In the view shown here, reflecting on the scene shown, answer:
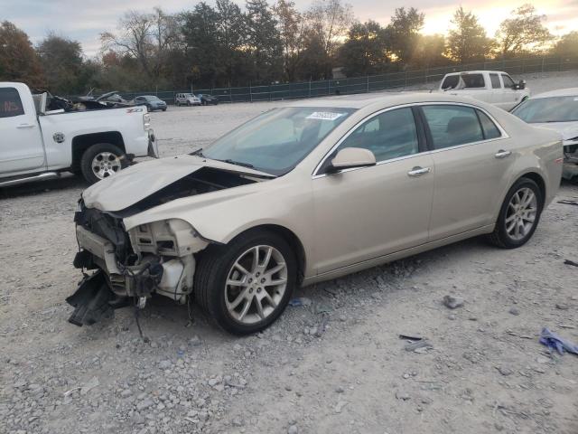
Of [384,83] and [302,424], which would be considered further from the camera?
[384,83]

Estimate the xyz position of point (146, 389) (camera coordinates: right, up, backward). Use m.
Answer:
(-0.87, -1.05, -2.92)

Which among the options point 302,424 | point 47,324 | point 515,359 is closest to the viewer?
point 302,424

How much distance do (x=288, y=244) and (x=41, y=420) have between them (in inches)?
73.9

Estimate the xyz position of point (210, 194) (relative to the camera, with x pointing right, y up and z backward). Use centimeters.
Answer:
(-54, 15, -330)

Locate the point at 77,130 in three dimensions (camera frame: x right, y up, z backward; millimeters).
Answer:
(-3789, 1543, -8539)

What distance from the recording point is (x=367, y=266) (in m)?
3.96

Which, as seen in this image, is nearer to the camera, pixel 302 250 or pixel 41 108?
pixel 302 250

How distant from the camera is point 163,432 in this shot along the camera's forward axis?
2576 mm

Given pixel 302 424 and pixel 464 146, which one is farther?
pixel 464 146

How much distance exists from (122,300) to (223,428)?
1.28m

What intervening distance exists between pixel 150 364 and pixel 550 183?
4.44 m

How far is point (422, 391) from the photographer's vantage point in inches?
112

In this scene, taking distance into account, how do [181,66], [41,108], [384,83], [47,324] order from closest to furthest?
[47,324] < [41,108] < [384,83] < [181,66]

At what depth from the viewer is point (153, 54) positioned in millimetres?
74750

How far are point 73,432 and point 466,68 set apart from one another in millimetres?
50138

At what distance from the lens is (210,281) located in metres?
3.15

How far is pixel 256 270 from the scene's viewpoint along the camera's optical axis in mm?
3369

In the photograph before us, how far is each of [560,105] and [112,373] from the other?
872cm

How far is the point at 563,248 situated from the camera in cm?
504

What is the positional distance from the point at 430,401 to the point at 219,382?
4.16 ft

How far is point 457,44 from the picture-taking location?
62.0m

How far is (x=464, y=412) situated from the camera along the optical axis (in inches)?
104
